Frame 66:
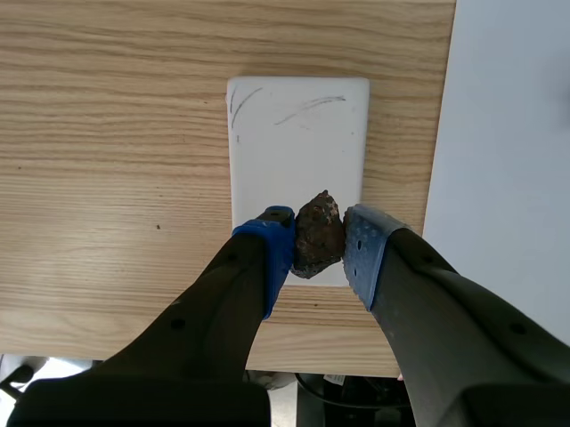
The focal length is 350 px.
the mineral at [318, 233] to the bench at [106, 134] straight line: 0.12 m
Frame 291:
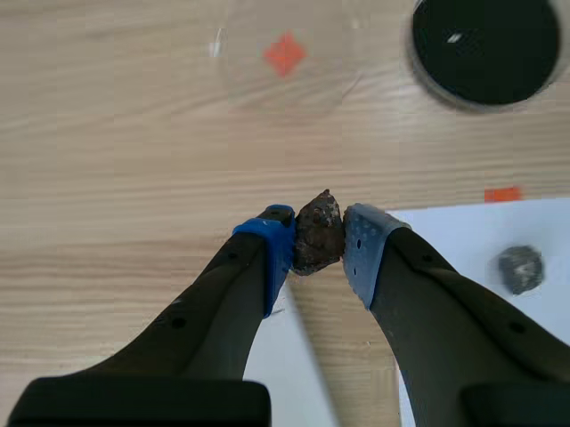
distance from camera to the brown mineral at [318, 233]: 0.13 m
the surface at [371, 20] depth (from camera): 0.20 m
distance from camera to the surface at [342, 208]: 0.20 m
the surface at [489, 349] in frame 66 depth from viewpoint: 0.07 m
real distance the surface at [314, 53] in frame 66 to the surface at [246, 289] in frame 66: 0.11 m
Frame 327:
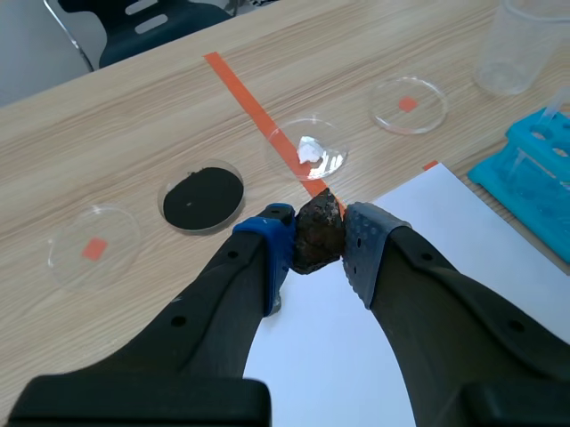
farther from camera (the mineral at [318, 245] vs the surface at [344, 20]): The surface at [344, 20]
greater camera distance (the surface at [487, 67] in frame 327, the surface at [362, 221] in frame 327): The surface at [487, 67] in frame 327
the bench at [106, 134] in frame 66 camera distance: 0.17 m
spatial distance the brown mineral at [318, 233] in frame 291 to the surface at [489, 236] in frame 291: 0.11 m
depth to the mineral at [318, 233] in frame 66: 0.13 m
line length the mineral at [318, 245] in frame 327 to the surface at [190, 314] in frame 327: 0.07 m
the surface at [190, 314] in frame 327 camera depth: 0.08 m
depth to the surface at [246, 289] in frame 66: 0.10 m
